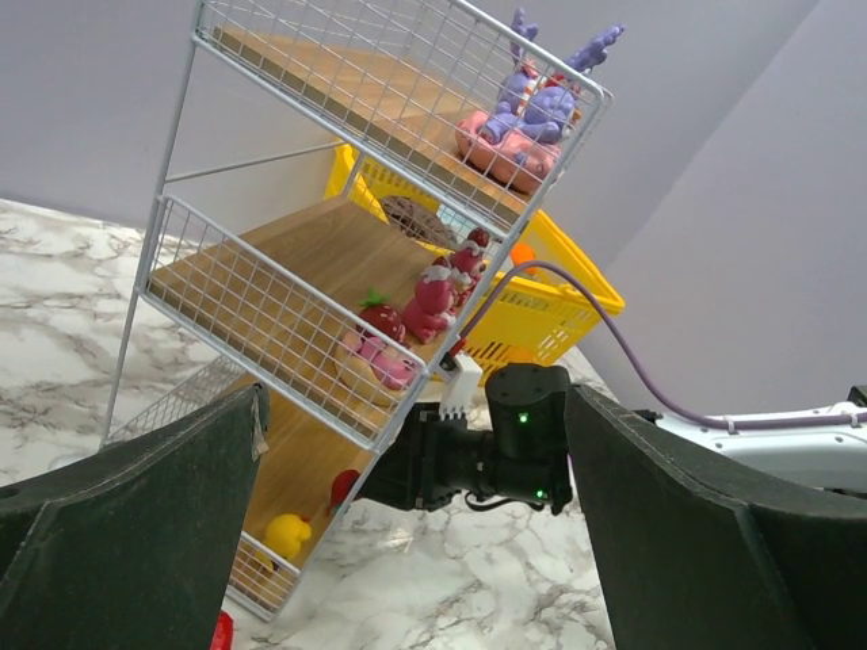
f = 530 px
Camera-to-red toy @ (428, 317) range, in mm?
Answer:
437 mm
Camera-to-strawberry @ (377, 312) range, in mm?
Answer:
355 mm
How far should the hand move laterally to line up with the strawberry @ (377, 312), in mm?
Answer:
Left: 33 mm
